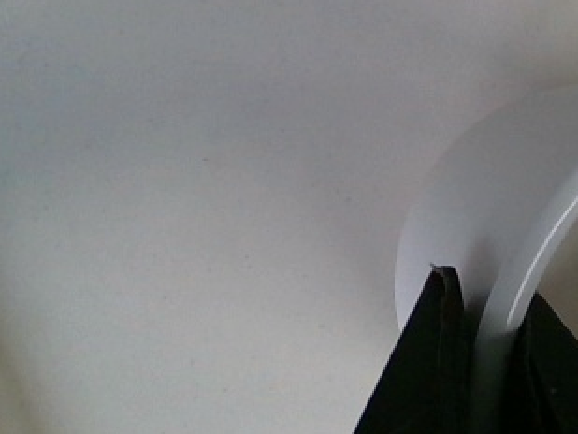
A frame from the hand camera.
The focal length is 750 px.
Input: Is pixel (43,128) less than 100 millimeters away from where the picture was taken?
Output: No
Input: Can you tell how far pixel (388,68) is from the camera? Give it in millimetres.
Output: 195 millimeters
Input: Guess how far pixel (339,43) is from the lens. Give it in millimetres.
Output: 195 millimeters
Input: Can you tell how far pixel (128,150) is from the camera? Give it in millimetres.
Output: 198 millimeters
Input: i need the depth for pixel (391,208)
Give it in millimetres.
Output: 195 millimeters
Input: Work out how far pixel (339,43) is from pixel (128,150). Give it in millimetres.
Output: 61 millimeters
